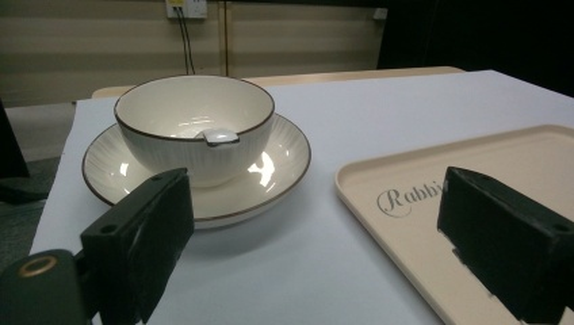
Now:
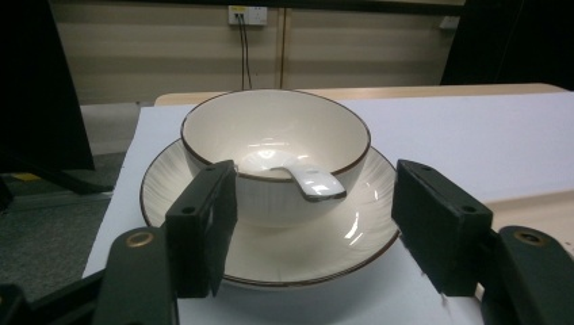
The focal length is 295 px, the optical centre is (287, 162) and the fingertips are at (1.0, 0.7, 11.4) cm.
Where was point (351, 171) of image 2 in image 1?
[255, 131]
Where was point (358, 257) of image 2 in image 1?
[270, 196]
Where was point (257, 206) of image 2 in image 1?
[182, 163]
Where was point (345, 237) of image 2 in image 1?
[263, 187]
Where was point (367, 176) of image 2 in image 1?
[277, 138]
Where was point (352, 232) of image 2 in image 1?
[268, 182]
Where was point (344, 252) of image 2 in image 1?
[261, 197]
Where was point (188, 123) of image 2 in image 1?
[122, 104]
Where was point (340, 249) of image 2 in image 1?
[258, 196]
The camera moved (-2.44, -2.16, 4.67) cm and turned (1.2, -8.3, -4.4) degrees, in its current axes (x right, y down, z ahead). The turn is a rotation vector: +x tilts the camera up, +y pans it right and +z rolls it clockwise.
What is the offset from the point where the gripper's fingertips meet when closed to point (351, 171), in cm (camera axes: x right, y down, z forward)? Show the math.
Same point in image 1: (255, 131)
Lens distortion: small
Corrected for the turn = (255, 131) rotated by (-1.2, 8.3, 4.4) degrees = (300, 137)
Shift in x = 300 − 351 = -51 px
Pixels from centre = 300 − 287 = 13 px
Depth = (focal length × move right − pixels from centre × move ahead) ÷ shift = (295 × (-2.44) − 13 × 4.67) ÷ (-51) = (-719.8 − 60.71) ÷ (-51) = -780.51 ÷ (-51) = 15.3 cm
Right of the camera = (x − centre x) × depth ÷ focal length = (351 − 287) × 15.3 ÷ 295 = 3.3 cm
Down from the camera = (y − centre y) × depth ÷ focal length = (171 − 162) × 15.3 ÷ 295 = 0.5 cm
Offset = (right, down, depth) − fingertips = (3.3, 0.5, 15.3) − (1.0, 0.7, 11.4) = (2.3, -0.2, 3.9) cm
If I closed now, would that point be between the fingertips? no
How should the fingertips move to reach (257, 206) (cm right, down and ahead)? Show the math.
Same point in image 1: (182, 163)
Lens distortion: small
Corrected for the turn = (182, 163) rotated by (-1.2, 8.3, 4.4) degrees = (228, 163)
Shift in y = 163 − 206 = -43 px
Pixels from centre = 163 − 162 = 1 px
Depth = (focal length × move down − pixels from centre × move ahead) ÷ shift = (295 × (-2.16) − 1 × 4.67) ÷ (-43) = (-637.2 − 4.67) ÷ (-43) = -641.87 ÷ (-43) = 14.9 cm
Right of the camera = (x − centre x) × depth ÷ focal length = (257 − 287) × 14.9 ÷ 295 = -1.5 cm
Down from the camera = (y − centre y) × depth ÷ focal length = (206 − 162) × 14.9 ÷ 295 = 2.2 cm
Offset = (right, down, depth) − fingertips = (-1.5, 2.2, 14.9) − (1.0, 0.7, 11.4) = (-2.5, 1.5, 3.5) cm
If I closed now, would that point be between the fingertips? no
